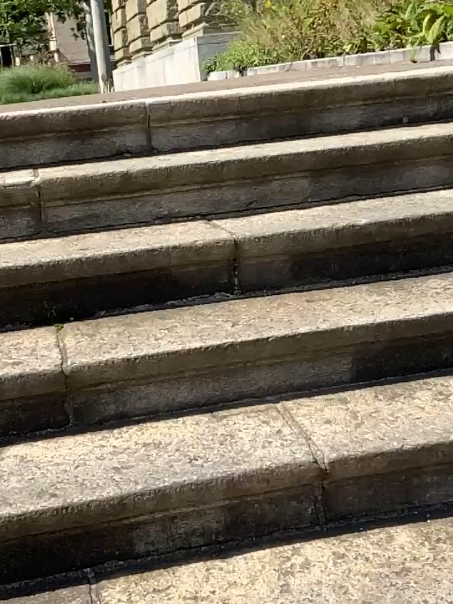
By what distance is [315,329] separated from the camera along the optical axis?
81.8 inches

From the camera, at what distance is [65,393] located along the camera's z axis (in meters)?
1.99

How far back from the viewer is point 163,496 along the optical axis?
1.72 meters

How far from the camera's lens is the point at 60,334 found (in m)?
2.07

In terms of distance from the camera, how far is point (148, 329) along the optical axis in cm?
206

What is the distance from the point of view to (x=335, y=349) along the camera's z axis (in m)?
2.09

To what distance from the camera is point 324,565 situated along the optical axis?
1.67 m

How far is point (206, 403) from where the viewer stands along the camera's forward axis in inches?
79.4

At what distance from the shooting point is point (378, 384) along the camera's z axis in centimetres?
204
